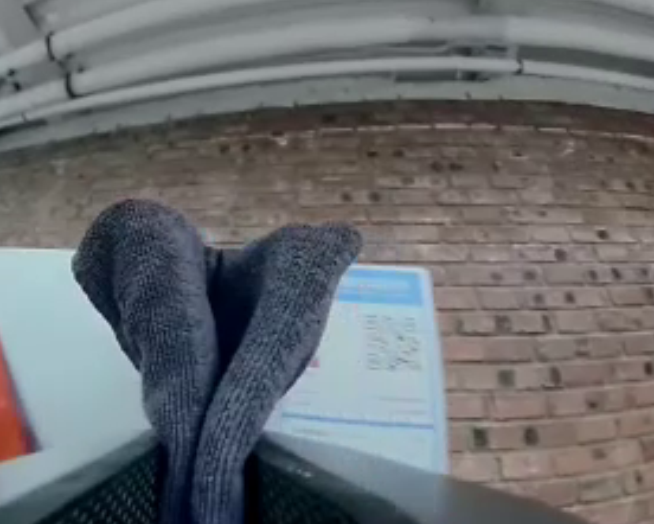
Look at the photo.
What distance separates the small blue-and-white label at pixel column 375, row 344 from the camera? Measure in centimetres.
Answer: Roughly 16.5 cm.
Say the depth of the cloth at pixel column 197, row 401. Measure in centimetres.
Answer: Roughly 8.8 cm.
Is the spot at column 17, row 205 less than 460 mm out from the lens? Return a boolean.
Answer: False
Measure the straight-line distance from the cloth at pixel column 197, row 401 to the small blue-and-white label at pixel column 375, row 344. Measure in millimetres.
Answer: Roughly 94 mm.
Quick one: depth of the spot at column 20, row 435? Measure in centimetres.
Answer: Roughly 11.5 cm.
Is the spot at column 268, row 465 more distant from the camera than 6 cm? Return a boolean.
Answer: True
